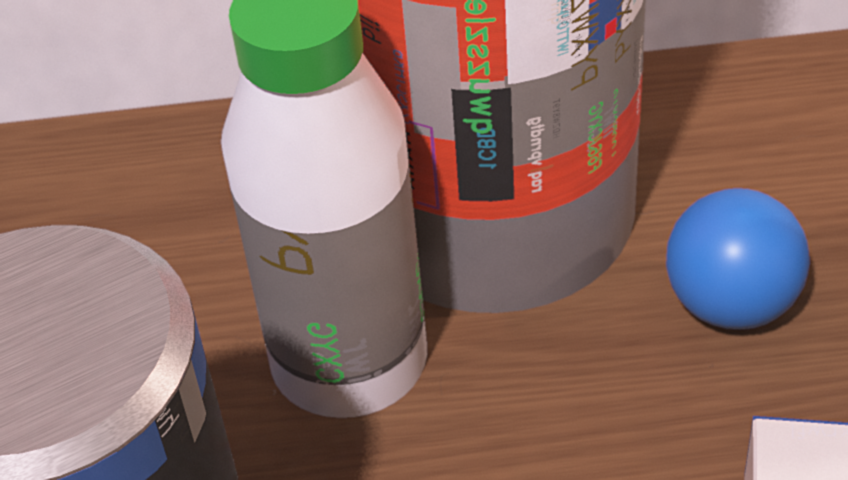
Is pixel <0, 317> less than 150 millimetres away from where the picture was taken? (Y/N)

N

Is pixel <564, 445> less than 200 millimetres away from where the picture was taken? (Y/N)

N

Is the bottle at <324, 207> less than 900 millimetres away from where the picture was taken? (Y/N)

Y

Is the ball at <737, 258> less than 600 millimetres away from where the picture was taken? (Y/N)

Y

Is pixel <659, 5> less than 300 millimetres away from where the picture was taken? (Y/N)

N

Is pixel <611, 124> less than 200 millimetres away from where the picture was taken? (Y/N)

N

Less than 320 millimetres between the lens and pixel <806, 414>? (Y/N)

N

How far into the scene is pixel <550, 220>, counting from the camera? Give it in millimeters.

436

